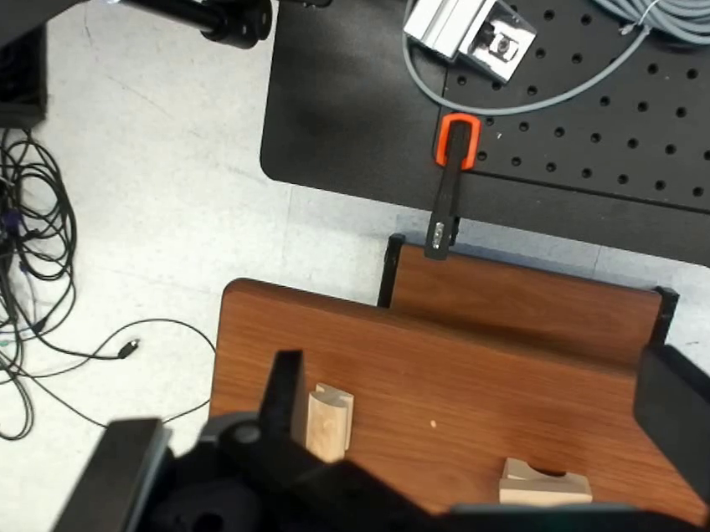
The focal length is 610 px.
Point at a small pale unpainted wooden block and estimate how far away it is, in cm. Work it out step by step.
Location: (532, 488)
Edges: (500, 479), (589, 489)
Apparent span = √((589 − 500)² + (489 − 479)²) = 90 px
Real span ≈ 6.3 cm
Distance from the camera = focal length × real span ÷ apparent span = 610 × 6.3 ÷ 90 = 42.7 cm
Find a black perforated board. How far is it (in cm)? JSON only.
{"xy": [676, 136], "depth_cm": 43.5}
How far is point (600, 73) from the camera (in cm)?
43.2
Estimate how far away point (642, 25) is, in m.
0.423
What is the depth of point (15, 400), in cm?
155.0
